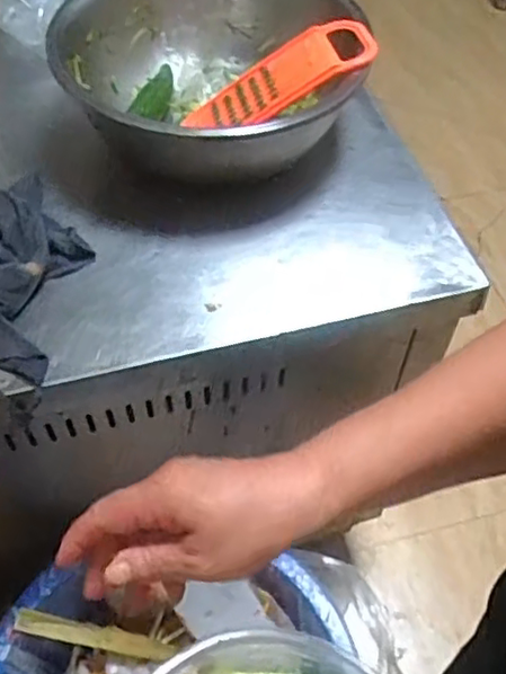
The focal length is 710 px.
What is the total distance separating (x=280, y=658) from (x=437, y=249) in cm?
50.9

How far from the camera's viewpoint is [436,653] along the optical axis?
130.3 cm

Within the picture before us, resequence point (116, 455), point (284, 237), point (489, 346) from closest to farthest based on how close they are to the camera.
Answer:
point (489, 346), point (284, 237), point (116, 455)

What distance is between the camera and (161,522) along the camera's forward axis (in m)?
0.373

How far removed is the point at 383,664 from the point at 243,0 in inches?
32.12

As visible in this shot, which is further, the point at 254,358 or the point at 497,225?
the point at 497,225

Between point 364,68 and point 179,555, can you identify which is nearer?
point 179,555

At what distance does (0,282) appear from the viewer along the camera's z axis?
2.201 feet

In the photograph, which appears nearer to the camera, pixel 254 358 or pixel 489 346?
pixel 489 346

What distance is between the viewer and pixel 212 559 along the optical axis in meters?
0.364

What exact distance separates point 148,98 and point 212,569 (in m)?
0.637

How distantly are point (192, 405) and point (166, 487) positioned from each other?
393 mm

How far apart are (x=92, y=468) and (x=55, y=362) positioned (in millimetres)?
234

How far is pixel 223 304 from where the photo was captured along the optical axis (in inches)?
26.64

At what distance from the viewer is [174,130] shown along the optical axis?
0.644 meters

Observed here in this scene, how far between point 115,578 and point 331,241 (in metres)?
0.439

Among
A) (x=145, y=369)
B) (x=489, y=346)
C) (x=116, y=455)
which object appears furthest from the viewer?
(x=116, y=455)

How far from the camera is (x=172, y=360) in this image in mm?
653

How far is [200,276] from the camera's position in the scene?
2.270 ft

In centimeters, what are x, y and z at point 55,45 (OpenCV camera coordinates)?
(-21.2, -31.2, 73.7)

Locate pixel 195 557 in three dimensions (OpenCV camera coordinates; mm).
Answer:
(-29, 109, 364)

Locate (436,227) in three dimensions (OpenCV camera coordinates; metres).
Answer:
(0.193, -0.116, 0.749)

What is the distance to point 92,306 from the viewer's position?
677 mm
